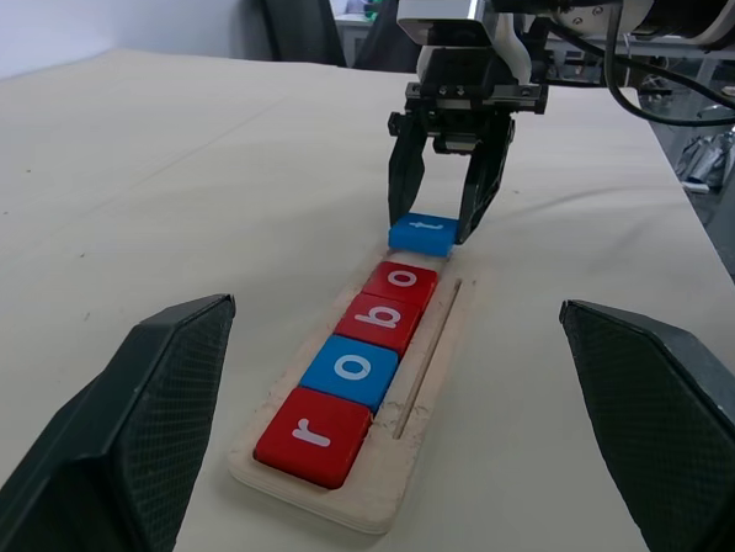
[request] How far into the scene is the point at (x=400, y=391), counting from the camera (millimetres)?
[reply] The range from the camera to the point at (x=400, y=391) is 192 mm.
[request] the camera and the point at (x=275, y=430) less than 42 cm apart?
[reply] yes
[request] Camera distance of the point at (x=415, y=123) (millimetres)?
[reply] The point at (x=415, y=123) lies at roughly 280 mm from the camera.
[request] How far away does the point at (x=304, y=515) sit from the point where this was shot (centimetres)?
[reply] The camera sees the point at (x=304, y=515) at a depth of 15.6 cm.
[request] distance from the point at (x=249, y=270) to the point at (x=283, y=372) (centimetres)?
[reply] The distance separating the point at (x=249, y=270) and the point at (x=283, y=372) is roughly 8.8 cm.
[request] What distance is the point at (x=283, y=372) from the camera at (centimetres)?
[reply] The point at (x=283, y=372) lies at roughly 20.2 cm from the camera.
